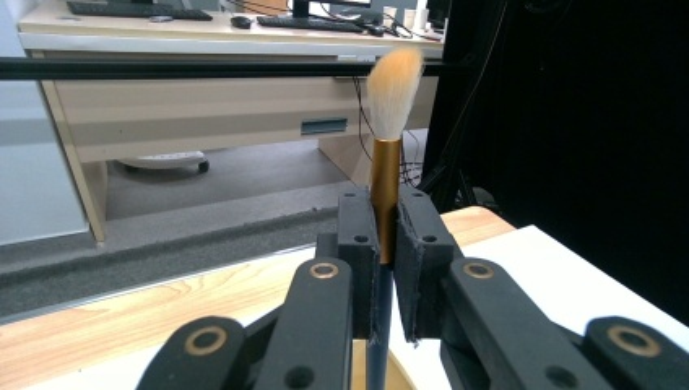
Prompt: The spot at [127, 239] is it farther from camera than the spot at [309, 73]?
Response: Yes

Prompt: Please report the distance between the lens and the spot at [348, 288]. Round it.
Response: 6 centimeters

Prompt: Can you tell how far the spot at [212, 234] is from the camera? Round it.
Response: 136 centimeters

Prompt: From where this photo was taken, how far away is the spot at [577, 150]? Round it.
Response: 116 centimeters

